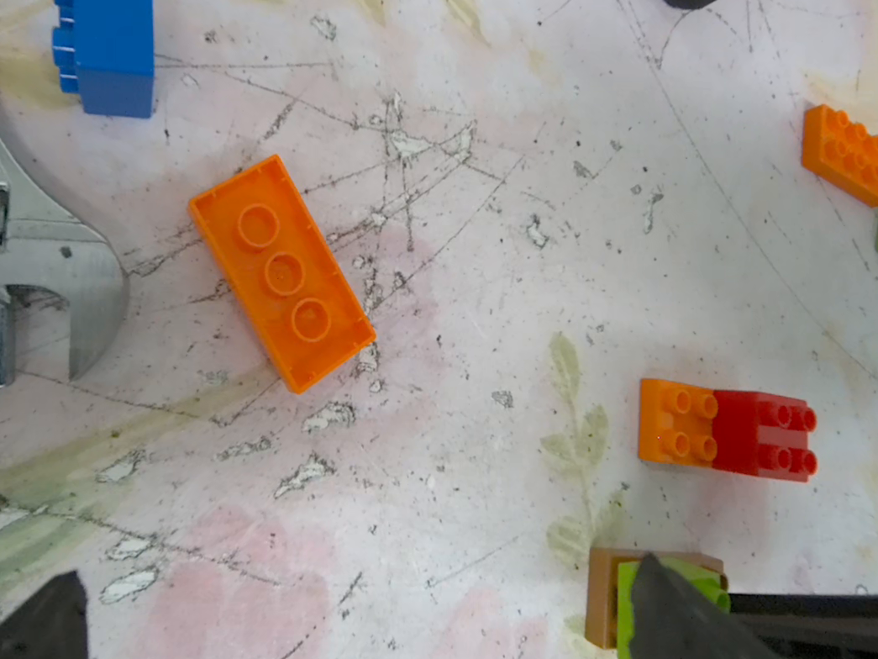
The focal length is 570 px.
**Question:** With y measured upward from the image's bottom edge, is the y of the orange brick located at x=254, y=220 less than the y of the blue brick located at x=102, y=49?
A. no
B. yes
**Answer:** B. yes

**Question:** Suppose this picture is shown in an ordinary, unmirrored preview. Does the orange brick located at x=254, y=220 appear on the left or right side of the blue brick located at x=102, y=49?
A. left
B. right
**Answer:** B. right

